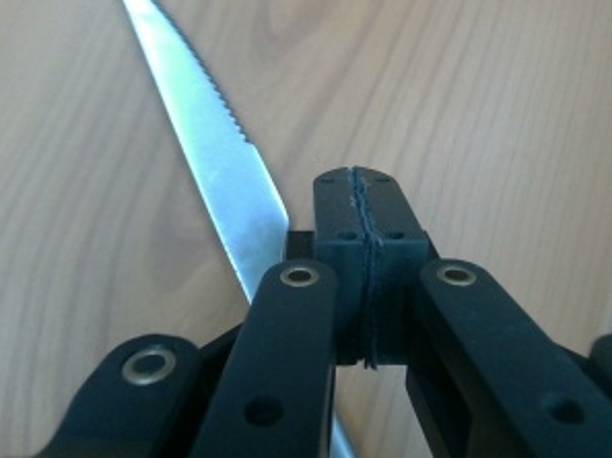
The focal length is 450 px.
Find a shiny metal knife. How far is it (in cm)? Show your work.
Location: (229, 172)
Opposite edges: (179, 139), (231, 117)
Size in the image = sqrt((231 - 179)^2 + (139 - 117)^2) = 56 px
Real size: about 1.7 cm
Depth = focal length * real size / size in the image = 450 * 1.7 / 56 = 13.7 cm
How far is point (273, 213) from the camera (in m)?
0.14
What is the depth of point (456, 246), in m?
0.14
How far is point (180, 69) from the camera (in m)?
0.14
